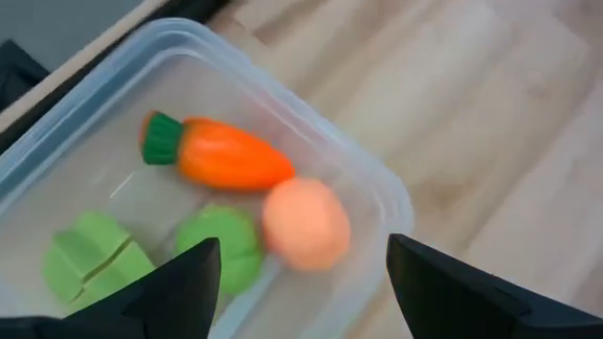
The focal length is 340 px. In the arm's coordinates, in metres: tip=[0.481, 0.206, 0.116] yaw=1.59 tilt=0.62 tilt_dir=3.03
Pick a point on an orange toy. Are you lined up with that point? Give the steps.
Orange toy: pixel (224, 158)
Where the gripper would land if it went straight down: (272, 268)
Error right in the picture ≈ -0.030 m
Error up in the picture ≈ 0.058 m
Picture right, in the arm's axes = (cos(yaw), sin(yaw)) = (cos(1.59), sin(1.59)) = (-0.019, 1.000)
Picture up, in the arm's axes = (-sin(yaw), cos(yaw)) = (-1.000, -0.019)
Move = error right * picture right + error up * picture up = -0.030 * (-0.019, 1.000) + 0.058 * (-1.000, -0.019) = (-0.057, -0.031) m
Target = tip + move = (0.481, 0.206) + (-0.057, -0.031) = (0.424, 0.175) m
Distance to move = sqrt((-0.057)^2 + (-0.031)^2) = 0.065 m
Lined up (within 0.02 m)? 0.065 >= 0.02, so no
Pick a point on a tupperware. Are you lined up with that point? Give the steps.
Tupperware: pixel (71, 171)
Where the gripper would land if it went straight down: (272, 268)
Error right in the picture ≈ -0.132 m
Error up in the picture ≈ 0.062 m
Picture right, in the arm's axes = (cos(yaw), sin(yaw)) = (cos(1.59), sin(1.59)) = (-0.019, 1.000)
Picture up, in the arm's axes = (-sin(yaw), cos(yaw)) = (-1.000, -0.019)
Move = error right * picture right + error up * picture up = -0.132 * (-0.019, 1.000) + 0.062 * (-1.000, -0.019) = (-0.059, -0.133) m
Target = tip + move = (0.481, 0.206) + (-0.059, -0.133) = (0.422, 0.073) m
Distance to move = sqrt((-0.059)^2 + (-0.133)^2) = 0.145 m
Lined up (within 0.02 m)? 0.145 >= 0.02, so no
